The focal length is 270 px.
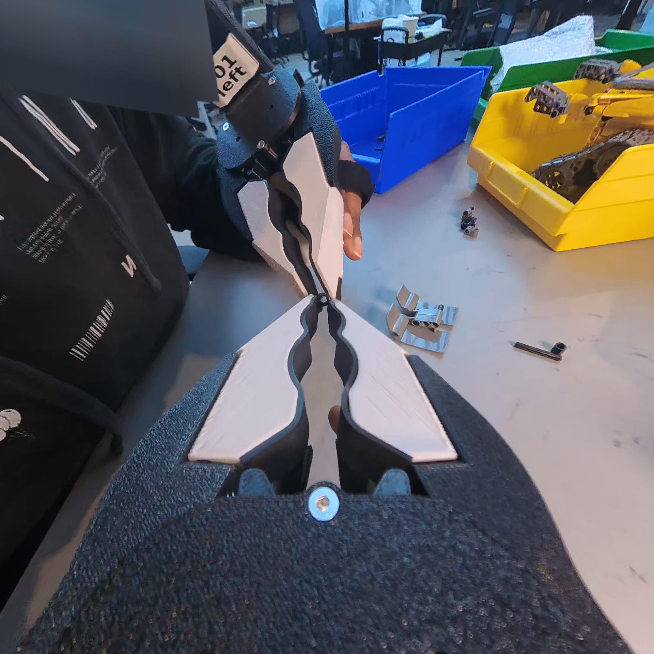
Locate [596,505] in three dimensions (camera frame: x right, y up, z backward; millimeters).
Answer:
(150, -99, -153)

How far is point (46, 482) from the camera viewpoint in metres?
0.17

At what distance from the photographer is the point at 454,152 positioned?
0.49m

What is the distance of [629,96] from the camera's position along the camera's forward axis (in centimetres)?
25.7

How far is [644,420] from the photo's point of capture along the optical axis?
178mm

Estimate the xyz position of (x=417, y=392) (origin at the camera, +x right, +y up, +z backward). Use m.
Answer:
(0.027, -0.019, -0.081)

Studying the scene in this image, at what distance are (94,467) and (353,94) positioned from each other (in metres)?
0.67

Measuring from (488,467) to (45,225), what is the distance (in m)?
0.26

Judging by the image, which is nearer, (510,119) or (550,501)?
(550,501)

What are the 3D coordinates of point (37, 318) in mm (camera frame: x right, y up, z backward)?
(-173, 5, -164)

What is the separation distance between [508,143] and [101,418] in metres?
0.55

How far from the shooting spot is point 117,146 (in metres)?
0.25

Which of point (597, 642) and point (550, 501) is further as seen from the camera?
point (550, 501)

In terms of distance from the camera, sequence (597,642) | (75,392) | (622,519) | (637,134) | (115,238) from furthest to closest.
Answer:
(637,134) → (115,238) → (75,392) → (622,519) → (597,642)

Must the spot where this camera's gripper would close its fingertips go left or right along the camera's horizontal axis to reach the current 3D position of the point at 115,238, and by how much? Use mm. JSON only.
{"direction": "left", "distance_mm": 170}

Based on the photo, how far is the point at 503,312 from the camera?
24.8cm

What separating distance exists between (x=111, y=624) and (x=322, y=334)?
0.22 m

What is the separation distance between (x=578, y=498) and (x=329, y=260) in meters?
0.20

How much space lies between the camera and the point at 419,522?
0.162ft

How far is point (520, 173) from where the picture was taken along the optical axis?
12.08 inches

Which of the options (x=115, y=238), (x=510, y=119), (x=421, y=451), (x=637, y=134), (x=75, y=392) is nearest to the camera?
(x=421, y=451)

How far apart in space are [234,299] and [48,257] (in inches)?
5.86

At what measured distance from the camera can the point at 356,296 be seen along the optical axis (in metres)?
0.28

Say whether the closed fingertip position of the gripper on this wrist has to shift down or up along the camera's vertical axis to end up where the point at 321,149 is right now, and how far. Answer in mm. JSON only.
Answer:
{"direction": "up", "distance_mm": 88}

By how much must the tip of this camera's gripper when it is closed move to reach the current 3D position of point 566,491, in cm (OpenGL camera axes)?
(13.8, -10.9, -0.5)

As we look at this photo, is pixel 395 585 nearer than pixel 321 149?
Yes

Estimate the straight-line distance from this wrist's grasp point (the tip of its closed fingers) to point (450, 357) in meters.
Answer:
0.13
